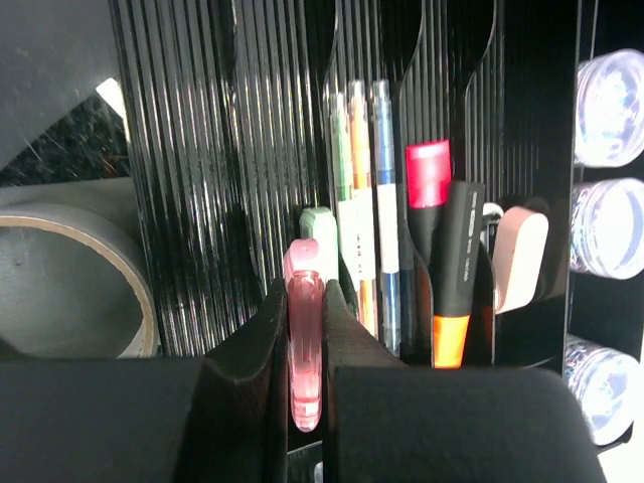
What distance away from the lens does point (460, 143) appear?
0.218m

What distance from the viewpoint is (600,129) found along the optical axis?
0.216 meters

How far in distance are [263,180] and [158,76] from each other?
6.2 centimetres

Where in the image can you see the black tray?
(201,150)

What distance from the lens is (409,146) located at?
0.686 ft

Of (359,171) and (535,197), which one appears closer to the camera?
(359,171)

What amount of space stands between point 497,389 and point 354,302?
6.78 inches

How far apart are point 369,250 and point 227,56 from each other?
11.5cm

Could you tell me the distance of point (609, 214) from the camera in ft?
0.733

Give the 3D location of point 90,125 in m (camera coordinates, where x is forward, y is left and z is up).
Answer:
(0.161, 0.099, 0.049)

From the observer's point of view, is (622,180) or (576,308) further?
(576,308)

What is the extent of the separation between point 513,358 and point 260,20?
0.785ft

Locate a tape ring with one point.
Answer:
(82, 251)

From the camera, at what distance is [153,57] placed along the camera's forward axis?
6.41 inches

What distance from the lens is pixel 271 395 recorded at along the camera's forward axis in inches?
3.52

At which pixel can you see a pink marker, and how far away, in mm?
(306, 347), 131 mm

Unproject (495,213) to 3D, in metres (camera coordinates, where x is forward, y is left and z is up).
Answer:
(0.239, -0.102, 0.019)

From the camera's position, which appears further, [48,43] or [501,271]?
[501,271]

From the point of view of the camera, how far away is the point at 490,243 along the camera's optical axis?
8.92 inches

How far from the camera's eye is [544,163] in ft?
0.717

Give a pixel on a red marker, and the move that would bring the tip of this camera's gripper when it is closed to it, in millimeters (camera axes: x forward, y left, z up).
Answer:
(428, 182), offset (62, -62, 58)
